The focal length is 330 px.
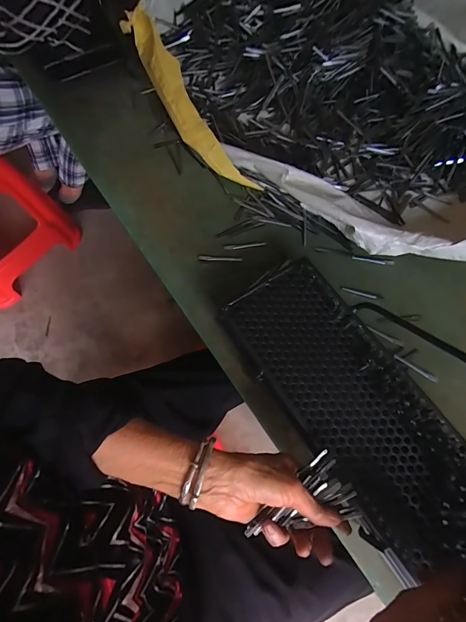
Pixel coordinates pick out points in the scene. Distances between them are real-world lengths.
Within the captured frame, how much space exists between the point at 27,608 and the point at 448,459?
0.385 metres

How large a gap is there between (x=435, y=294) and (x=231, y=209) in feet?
1.153

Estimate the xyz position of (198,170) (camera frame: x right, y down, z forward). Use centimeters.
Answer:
(-6.1, -25.0, 58.3)

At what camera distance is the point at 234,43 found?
647 millimetres

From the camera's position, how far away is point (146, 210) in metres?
0.560

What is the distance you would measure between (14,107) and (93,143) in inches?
12.18

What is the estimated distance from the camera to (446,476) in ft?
1.112

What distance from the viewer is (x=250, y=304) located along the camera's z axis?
421 mm

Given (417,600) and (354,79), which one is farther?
(354,79)

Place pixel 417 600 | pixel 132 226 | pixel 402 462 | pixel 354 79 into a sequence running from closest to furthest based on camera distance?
1. pixel 417 600
2. pixel 402 462
3. pixel 132 226
4. pixel 354 79

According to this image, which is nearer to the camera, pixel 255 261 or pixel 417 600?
pixel 417 600

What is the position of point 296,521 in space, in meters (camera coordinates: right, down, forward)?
(0.063, 0.208, 0.325)

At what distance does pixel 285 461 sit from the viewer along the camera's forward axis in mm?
333

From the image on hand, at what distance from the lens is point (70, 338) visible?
1.093 meters

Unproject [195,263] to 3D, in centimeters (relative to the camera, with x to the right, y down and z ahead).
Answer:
(-5.9, -7.5, 52.0)

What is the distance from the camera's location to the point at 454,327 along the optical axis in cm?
49.4

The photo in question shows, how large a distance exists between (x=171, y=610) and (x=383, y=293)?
1.585 ft

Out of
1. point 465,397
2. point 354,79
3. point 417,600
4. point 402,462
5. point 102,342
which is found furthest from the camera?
point 102,342

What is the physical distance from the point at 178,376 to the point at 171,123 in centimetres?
45.8

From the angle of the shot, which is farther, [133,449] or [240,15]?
[240,15]

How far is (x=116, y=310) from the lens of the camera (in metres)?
1.124

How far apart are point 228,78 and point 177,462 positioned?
0.689 metres

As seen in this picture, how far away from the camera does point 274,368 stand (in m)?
0.395
